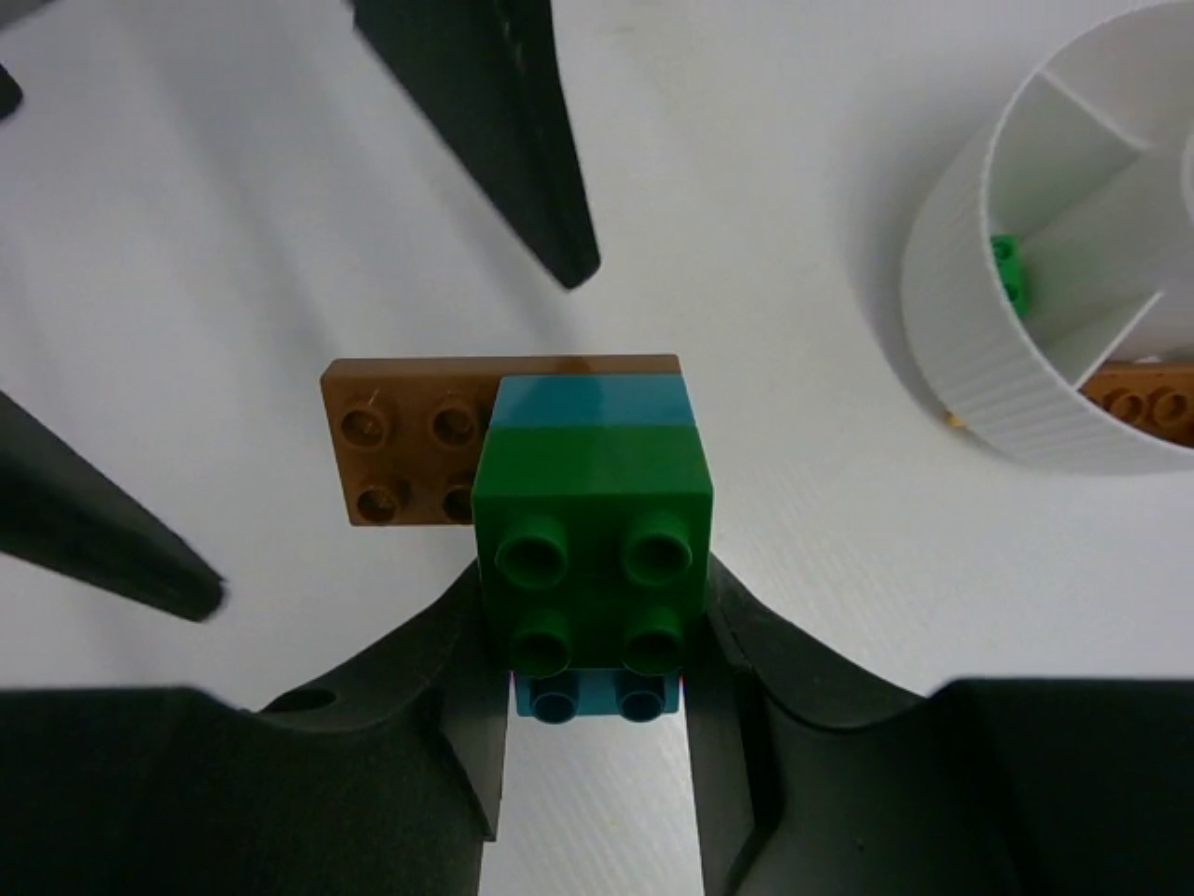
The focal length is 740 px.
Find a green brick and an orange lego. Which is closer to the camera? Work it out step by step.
Green brick: pixel (590, 514), depth: about 9.7 cm
Orange lego: pixel (407, 419), depth: about 13.0 cm
Depths: 9.7 < 13.0
Closer: green brick
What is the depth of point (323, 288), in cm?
31.9
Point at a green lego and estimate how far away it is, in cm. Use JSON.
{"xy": [1010, 252], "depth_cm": 26.8}
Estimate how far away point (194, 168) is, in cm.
32.7
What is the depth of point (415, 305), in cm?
31.8
